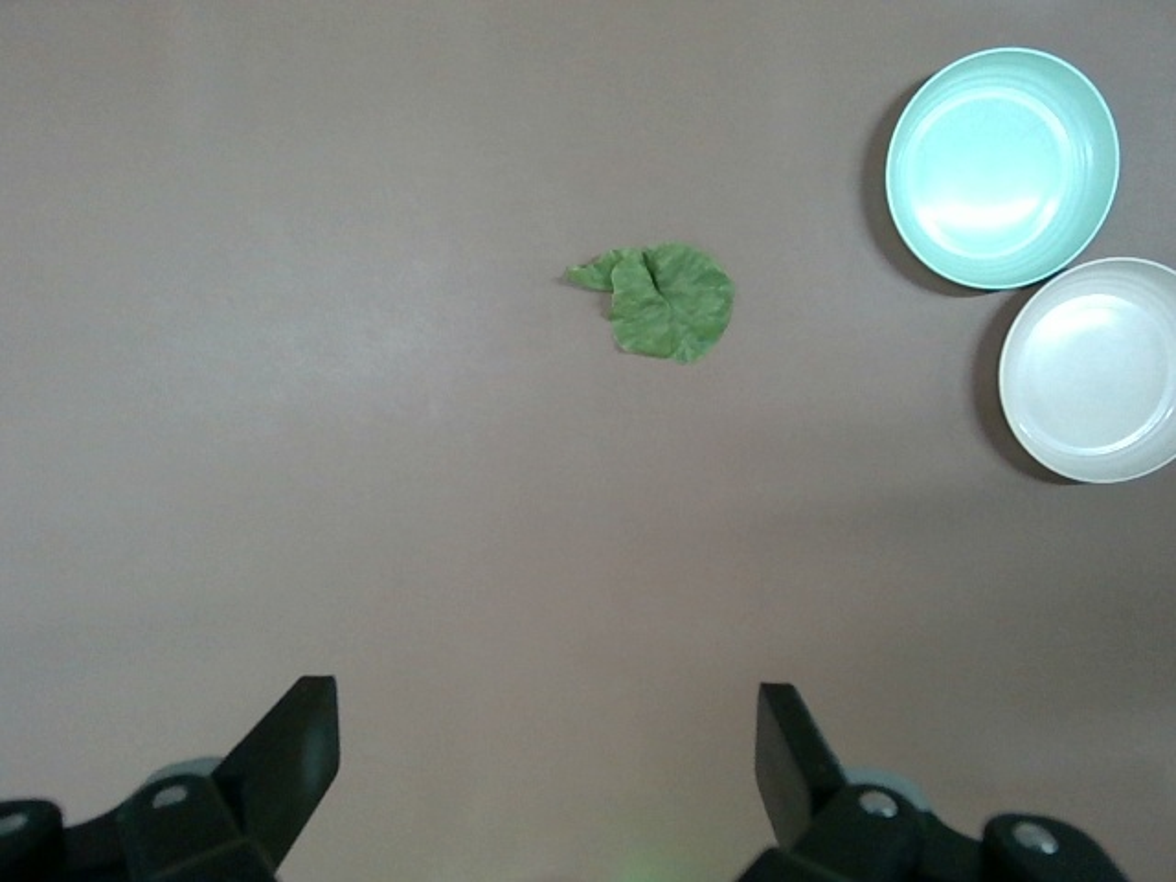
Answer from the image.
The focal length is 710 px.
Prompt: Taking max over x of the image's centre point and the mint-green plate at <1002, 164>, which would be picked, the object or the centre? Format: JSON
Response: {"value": "the object"}

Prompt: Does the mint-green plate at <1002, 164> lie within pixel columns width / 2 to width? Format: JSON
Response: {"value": "yes"}

